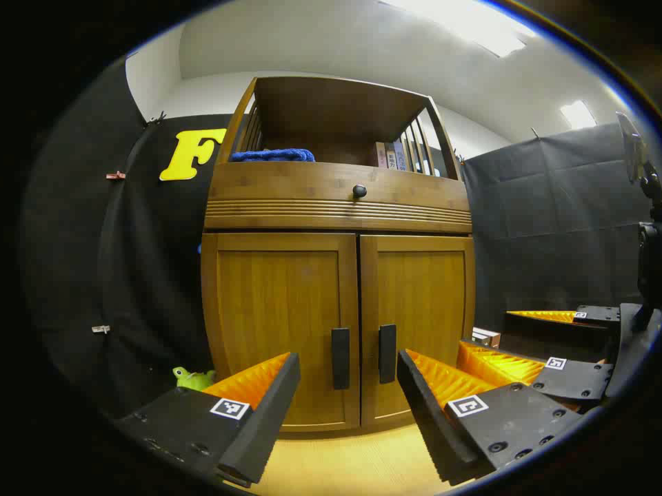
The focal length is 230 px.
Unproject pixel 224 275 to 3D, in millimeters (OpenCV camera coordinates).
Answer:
(-184, 54, 346)

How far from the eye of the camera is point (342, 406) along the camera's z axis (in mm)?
346

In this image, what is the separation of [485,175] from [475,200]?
0.679ft

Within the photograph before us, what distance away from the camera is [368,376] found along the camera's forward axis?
360mm

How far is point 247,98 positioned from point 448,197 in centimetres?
59.8

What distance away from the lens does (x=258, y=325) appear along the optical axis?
34.7cm

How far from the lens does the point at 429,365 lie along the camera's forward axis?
10.9 cm

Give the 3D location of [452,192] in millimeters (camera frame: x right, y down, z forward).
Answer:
(283, -149, 445)

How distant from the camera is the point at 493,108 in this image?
4.914ft

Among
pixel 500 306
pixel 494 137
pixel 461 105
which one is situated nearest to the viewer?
pixel 500 306

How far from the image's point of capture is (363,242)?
0.388 meters

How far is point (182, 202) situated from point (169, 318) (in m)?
0.525

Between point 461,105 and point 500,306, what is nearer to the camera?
point 500,306

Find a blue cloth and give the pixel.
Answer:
(273, 156)

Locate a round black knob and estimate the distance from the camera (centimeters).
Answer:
(359, 191), 38.9 centimeters

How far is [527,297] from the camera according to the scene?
76.9 cm

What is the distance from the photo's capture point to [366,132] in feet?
2.625

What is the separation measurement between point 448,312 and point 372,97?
778 millimetres

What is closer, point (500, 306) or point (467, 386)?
point (467, 386)

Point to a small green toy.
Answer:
[192,378]
